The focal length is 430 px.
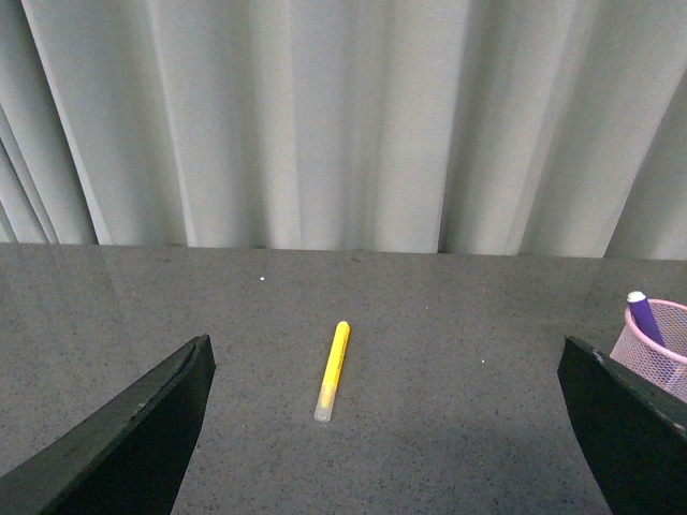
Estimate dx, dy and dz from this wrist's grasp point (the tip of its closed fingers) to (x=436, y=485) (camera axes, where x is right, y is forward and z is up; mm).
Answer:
(68, 248, -161)

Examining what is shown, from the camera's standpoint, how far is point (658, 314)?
0.423 metres

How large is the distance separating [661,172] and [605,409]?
717 mm

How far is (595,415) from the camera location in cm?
8.7

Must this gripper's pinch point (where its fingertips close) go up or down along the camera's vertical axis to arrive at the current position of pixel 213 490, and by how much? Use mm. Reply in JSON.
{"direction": "down", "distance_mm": 160}

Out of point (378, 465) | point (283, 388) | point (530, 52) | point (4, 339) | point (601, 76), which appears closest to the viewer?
point (378, 465)

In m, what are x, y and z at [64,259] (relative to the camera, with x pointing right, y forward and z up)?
(-0.408, 0.621, 0.007)

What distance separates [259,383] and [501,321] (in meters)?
0.305

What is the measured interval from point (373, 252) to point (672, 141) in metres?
0.458

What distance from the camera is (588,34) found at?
0.529 m

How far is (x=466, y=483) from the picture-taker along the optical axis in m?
0.353

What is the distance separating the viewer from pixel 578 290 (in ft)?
1.971

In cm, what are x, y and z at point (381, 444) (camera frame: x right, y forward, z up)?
(3.4, 38.1, -16.1)

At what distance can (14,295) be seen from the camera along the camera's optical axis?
21.56 inches

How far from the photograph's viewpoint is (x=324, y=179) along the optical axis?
1.992 feet

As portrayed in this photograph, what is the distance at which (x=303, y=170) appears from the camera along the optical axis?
59.2 centimetres

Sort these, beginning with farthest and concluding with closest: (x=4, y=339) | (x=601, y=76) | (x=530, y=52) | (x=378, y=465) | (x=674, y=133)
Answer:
(x=674, y=133) → (x=601, y=76) → (x=530, y=52) → (x=4, y=339) → (x=378, y=465)

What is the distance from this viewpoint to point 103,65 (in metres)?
0.531

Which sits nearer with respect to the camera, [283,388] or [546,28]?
[283,388]

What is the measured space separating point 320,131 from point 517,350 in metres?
0.367

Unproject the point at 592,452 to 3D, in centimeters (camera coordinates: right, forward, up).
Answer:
(5.2, 8.8, -3.9)

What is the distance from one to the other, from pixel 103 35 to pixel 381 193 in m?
0.403

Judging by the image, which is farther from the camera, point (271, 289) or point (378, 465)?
point (271, 289)

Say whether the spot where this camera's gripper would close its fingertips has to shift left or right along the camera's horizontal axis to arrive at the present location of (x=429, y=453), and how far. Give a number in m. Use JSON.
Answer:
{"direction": "right", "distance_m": 0.067}

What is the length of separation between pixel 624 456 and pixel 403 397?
0.360 m

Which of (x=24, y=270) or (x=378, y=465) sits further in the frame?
(x=24, y=270)

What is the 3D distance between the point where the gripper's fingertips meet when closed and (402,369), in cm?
37.3
